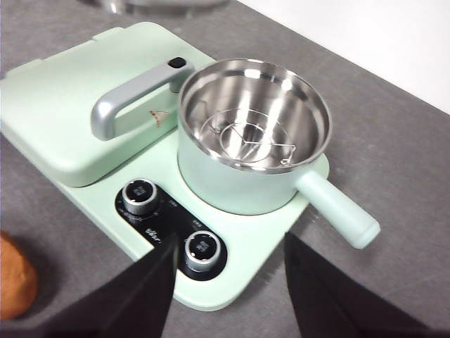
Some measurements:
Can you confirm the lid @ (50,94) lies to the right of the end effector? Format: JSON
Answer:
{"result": false}
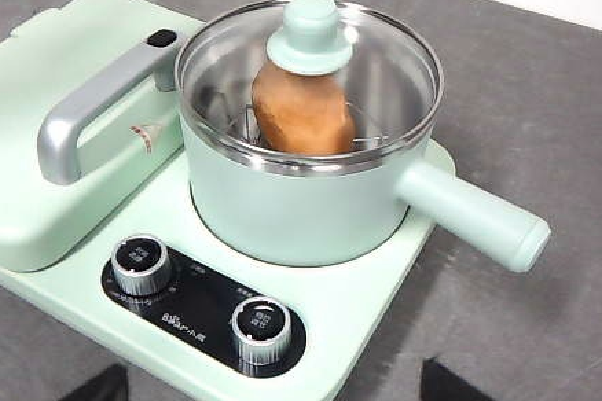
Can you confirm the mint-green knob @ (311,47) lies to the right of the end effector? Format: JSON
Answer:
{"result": true}
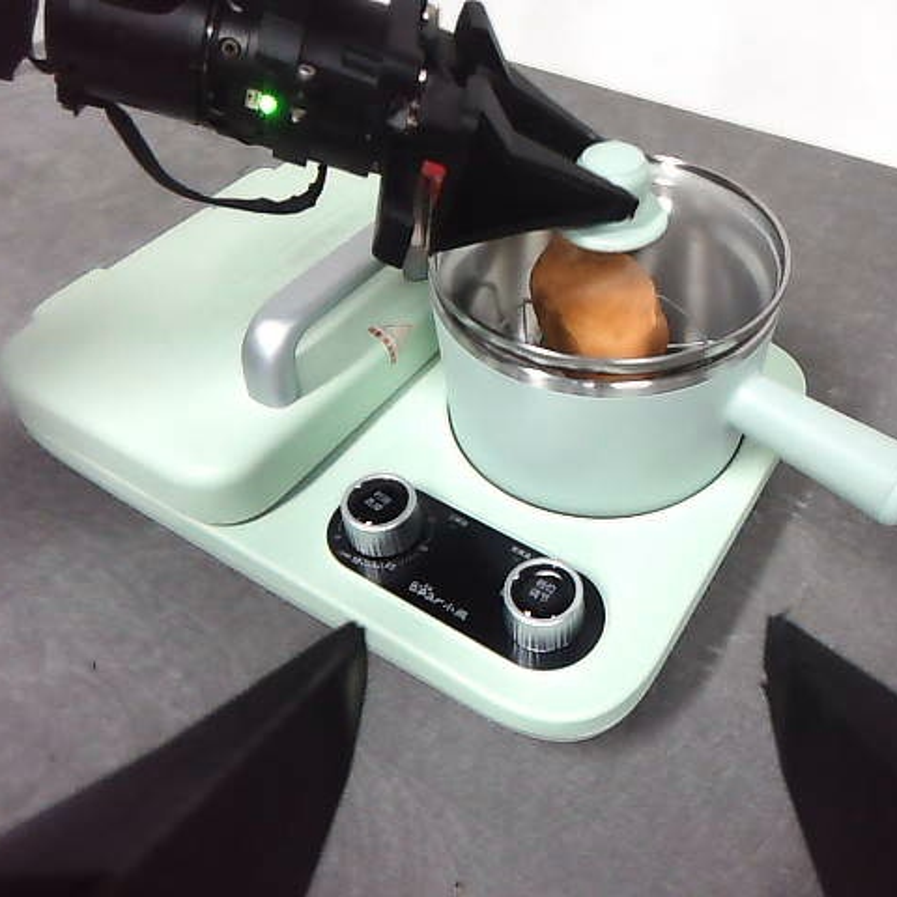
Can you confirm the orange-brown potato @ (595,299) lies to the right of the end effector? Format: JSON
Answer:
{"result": true}
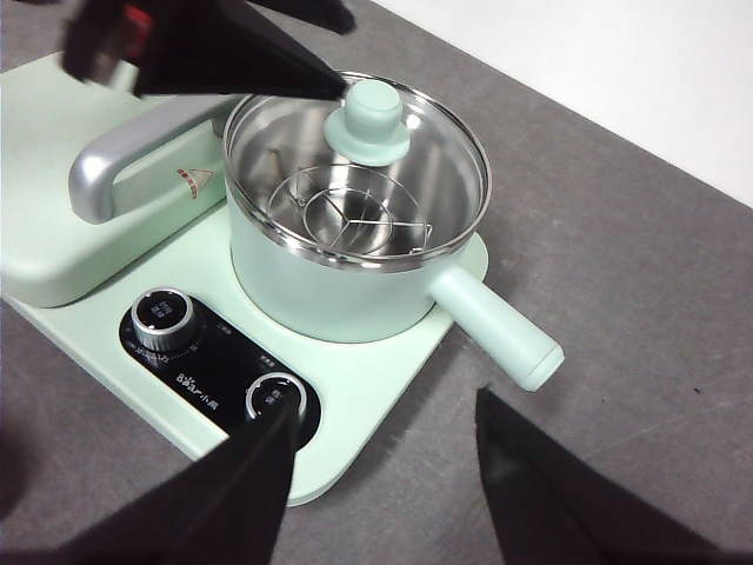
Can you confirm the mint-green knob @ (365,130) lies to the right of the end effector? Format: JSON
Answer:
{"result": false}
